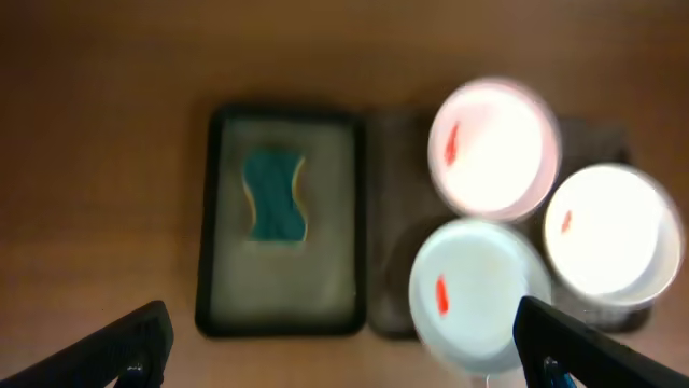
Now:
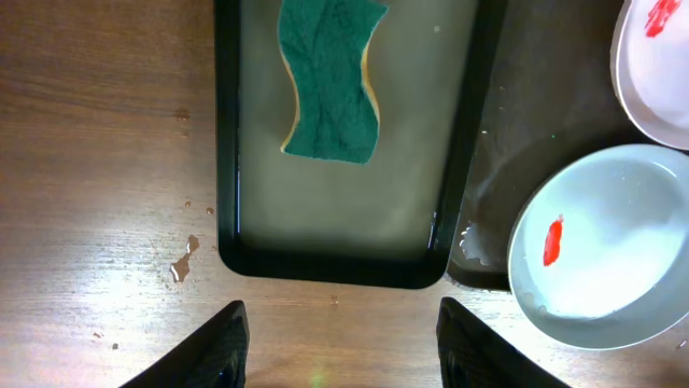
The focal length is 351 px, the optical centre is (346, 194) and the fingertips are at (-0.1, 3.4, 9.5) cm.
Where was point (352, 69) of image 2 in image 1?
[286, 190]
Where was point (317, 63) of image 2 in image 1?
[265, 188]
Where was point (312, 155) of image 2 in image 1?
[263, 240]
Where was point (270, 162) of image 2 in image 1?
[235, 256]
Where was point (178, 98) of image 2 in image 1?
[171, 222]
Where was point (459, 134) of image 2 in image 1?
[359, 228]
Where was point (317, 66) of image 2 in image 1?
[265, 190]
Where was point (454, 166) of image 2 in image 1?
[360, 248]
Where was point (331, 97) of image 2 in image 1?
[274, 207]
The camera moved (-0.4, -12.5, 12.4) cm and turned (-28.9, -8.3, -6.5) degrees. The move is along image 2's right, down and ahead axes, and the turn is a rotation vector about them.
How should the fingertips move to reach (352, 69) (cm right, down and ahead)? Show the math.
In image 1: (286, 190)
Lens distortion: small
Without the rotation = (286, 190) rotated by (28.9, 8.3, 6.5) degrees = (345, -8)
Parallax in y = -8 - 69 = -77 px
Pixels from centre = -8 - 194 = -202 px
Depth = (focal length · move down - pixels from centre · move ahead) / parallax = (351 · (-12.5) - (-202) · 12.4) / (-77) = (-4387.5 - (-2504.8)) / (-77) = -1882.7 / (-77) = 24.5 cm
Right of the camera = (x - centre x) · depth / focal length = (352 - 346) · 24.5 / 351 = 0.4 cm
Down from the camera = (y - centre y) · depth / focal length = (69 - 194) · 24.5 / 351 = -8.7 cm
Offset = (right, down, depth) - fingertips = (0.4, -8.7, 24.5) - (-0.1, 3.4, 9.5) = (0.5, -12.1, 15.0) cm
Between the fingers? no
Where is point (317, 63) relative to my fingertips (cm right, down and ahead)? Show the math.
In image 1: (265, 188)
Lens distortion: small
Without the rotation = (265, 188) rotated by (28.9, 8.3, 6.5) degrees = (322, -13)
Parallax in y = -13 - 63 = -76 px
Pixels from centre = -13 - 194 = -207 px
Depth = (focal length · move down - pixels from centre · move ahead) / parallax = (351 · (-12.5) - (-207) · 12.4) / (-76) = (-4387.5 - (-2566.8)) / (-76) = -1820.7 / (-76) = 24.0 cm
Right of the camera = (x - centre x) · depth / focal length = (317 - 346) · 24.0 / 351 = -2.0 cm
Down from the camera = (y - centre y) · depth / focal length = (63 - 194) · 24.0 / 351 = -9.0 cm
Offset = (right, down, depth) - fingertips = (-2.0, -9.0, 24.0) - (-0.1, 3.4, 9.5) = (-1.9, -12.4, 14.5) cm
Between the fingers? no
